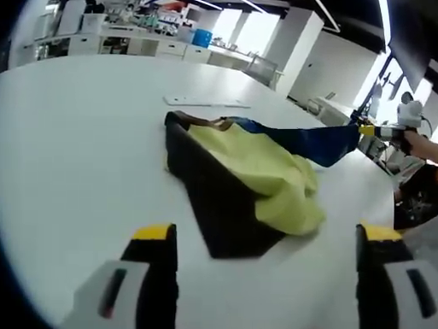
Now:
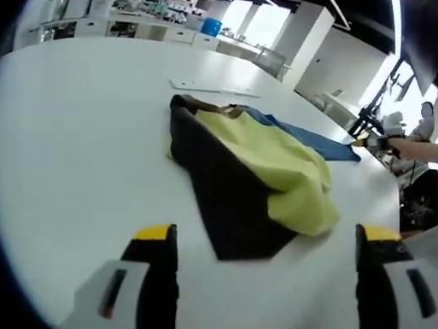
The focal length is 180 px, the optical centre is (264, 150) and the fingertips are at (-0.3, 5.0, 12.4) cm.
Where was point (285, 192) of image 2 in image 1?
[270, 197]
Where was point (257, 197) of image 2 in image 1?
[246, 202]
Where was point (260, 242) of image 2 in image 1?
[252, 241]
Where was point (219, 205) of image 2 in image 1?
[212, 210]
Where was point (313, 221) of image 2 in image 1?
[296, 222]
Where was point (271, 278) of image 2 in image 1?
[263, 276]
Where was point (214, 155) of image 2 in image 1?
[205, 167]
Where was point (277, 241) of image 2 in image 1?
[267, 241]
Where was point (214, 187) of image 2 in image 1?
[207, 195]
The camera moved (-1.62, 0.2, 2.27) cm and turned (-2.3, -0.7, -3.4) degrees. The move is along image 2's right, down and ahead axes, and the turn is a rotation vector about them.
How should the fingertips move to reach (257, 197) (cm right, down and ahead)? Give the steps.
Same point in image 1: (246, 202)
Lens distortion: too large to triangulate
Depth ~ 18.7 cm
Right of the camera ~ -0.8 cm
Down from the camera ~ 5.1 cm
Offset = (right, down, depth) - fingertips = (-0.8, 5.1, 18.7) - (-0.3, 5.0, 12.4) = (-0.5, 0.1, 6.3) cm
Would the fingertips close on that exact spot? no
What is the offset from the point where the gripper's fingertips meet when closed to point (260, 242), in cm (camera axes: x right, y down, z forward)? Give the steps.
Same point in image 1: (252, 241)
Lens distortion: too large to triangulate
Depth ~ 16.5 cm
Right of the camera ~ -0.4 cm
Down from the camera ~ 9.3 cm
Offset = (right, down, depth) - fingertips = (-0.4, 9.3, 16.5) - (-0.3, 5.0, 12.4) = (-0.1, 4.3, 4.1) cm
Would the fingertips close on that exact spot? no
